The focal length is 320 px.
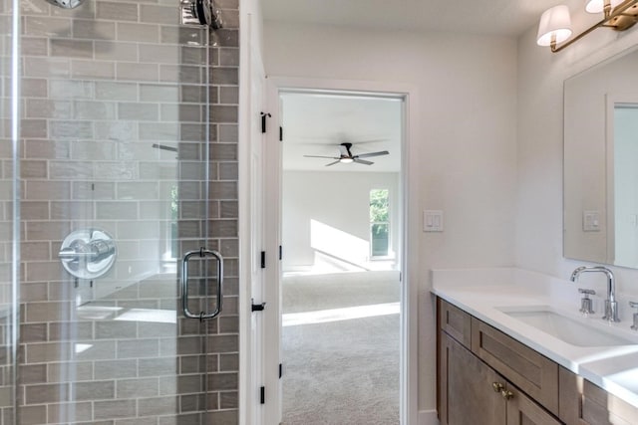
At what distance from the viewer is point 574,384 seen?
3.28ft

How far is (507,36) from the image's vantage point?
2.05m

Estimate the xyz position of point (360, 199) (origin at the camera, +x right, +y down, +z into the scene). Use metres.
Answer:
(1.02, -0.32, 7.97)

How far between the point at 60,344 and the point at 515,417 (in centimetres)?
180

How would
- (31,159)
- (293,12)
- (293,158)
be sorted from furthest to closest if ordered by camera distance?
1. (293,158)
2. (293,12)
3. (31,159)

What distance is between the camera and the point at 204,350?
1.28 meters

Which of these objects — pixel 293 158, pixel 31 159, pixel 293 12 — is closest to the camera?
pixel 31 159

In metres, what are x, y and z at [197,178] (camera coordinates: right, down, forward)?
(-0.48, -0.13, 1.29)

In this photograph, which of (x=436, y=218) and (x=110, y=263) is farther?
(x=436, y=218)

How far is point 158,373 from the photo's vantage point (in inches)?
50.7

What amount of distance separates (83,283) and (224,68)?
103 centimetres

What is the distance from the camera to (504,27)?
6.41ft

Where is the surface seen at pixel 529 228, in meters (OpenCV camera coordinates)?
(1.28, 0.10, 1.97)

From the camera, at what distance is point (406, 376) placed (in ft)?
6.50

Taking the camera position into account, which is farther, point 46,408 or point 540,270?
point 540,270

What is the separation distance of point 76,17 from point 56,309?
1.12m

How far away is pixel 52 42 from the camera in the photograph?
4.00ft

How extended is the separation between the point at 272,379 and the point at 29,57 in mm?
1892

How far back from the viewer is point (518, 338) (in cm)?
123

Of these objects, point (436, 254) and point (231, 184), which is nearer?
point (231, 184)

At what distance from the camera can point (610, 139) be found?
1468mm

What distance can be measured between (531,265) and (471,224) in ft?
1.36

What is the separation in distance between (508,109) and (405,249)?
1.12m
